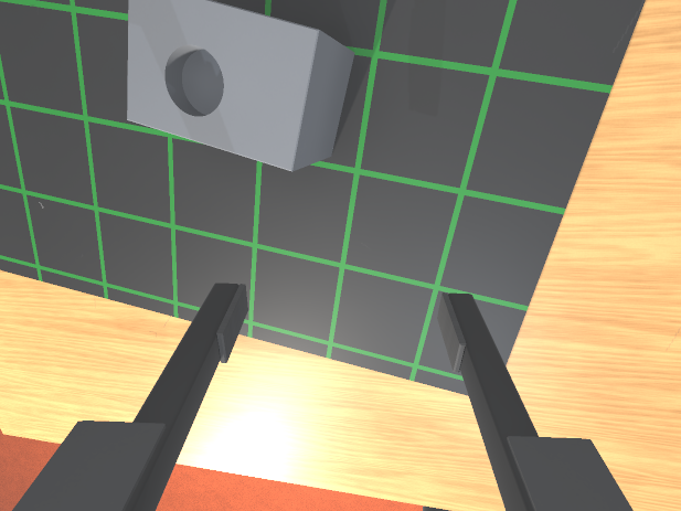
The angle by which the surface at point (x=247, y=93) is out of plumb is 90°.
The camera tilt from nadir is 25°.
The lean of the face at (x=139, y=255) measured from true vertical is 90°.
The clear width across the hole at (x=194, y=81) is 2.7 centimetres.
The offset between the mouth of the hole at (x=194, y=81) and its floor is 1.2 centimetres.
